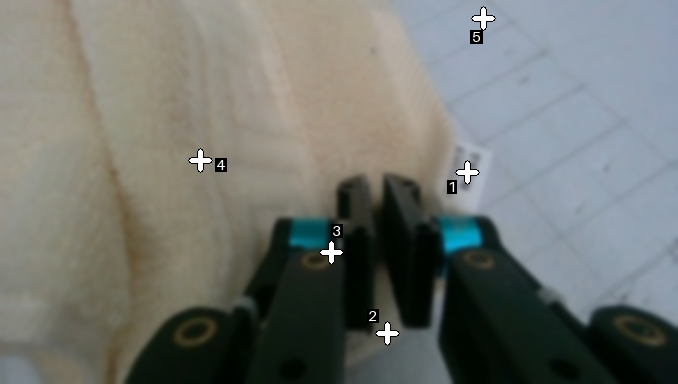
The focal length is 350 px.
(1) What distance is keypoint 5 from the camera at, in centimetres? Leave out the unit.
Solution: 14.2
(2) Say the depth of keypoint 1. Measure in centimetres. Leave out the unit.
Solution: 10.6
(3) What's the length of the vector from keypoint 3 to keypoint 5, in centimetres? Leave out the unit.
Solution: 12.5
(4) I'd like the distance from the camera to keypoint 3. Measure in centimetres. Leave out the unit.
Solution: 7.2
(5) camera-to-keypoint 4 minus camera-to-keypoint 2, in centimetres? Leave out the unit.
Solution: 3.1
